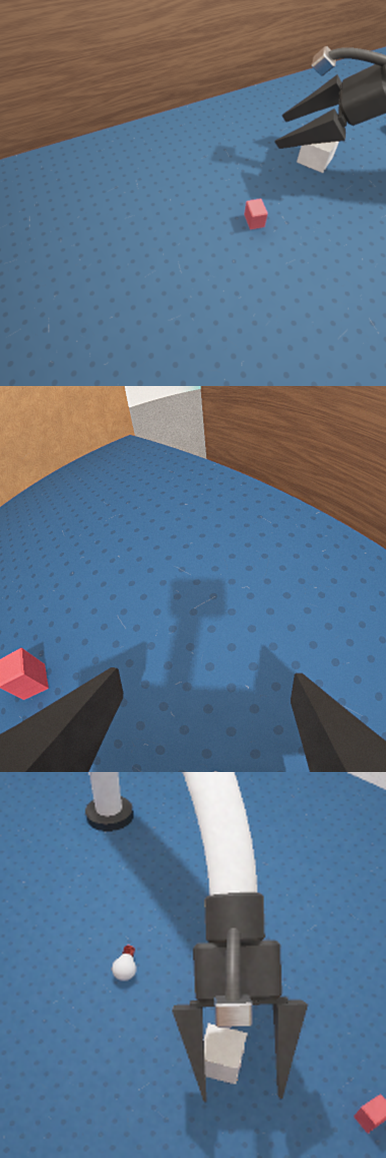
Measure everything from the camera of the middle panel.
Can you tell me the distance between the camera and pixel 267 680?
0.160 meters

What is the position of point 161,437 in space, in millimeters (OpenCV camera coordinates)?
(-352, -1376, 2257)

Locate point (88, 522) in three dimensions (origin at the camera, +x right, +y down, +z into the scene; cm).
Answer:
(-13.8, -7.3, 31.4)

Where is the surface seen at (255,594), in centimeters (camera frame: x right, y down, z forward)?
(5.1, 1.3, 20.6)

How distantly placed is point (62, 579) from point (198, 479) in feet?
0.720

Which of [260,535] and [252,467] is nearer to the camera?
[260,535]

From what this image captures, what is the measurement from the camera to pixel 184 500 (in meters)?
0.310

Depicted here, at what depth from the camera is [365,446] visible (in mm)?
351

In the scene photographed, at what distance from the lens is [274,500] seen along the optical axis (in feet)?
0.946

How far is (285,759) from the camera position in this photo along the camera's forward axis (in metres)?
0.124

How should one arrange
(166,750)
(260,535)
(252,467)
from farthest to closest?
1. (252,467)
2. (260,535)
3. (166,750)

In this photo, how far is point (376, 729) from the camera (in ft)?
0.391

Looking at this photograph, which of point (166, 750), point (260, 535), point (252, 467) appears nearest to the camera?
point (166, 750)

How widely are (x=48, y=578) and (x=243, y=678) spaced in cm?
22.9

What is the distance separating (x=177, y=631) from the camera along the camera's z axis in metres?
0.196

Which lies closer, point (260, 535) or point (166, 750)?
point (166, 750)

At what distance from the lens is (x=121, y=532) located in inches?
11.28

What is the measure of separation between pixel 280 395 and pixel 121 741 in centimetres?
61.2

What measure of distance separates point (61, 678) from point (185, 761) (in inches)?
4.62

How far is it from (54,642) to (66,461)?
0.450 m

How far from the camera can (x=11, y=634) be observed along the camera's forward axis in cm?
21.9

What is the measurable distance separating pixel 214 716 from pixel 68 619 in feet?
0.510
